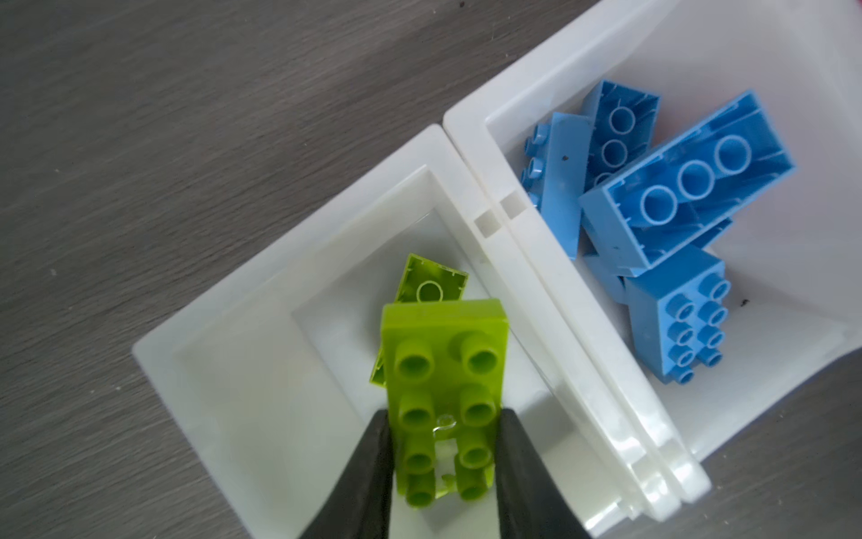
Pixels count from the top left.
| range to the green brick at 444,339 from gripper tips | 37 mm |
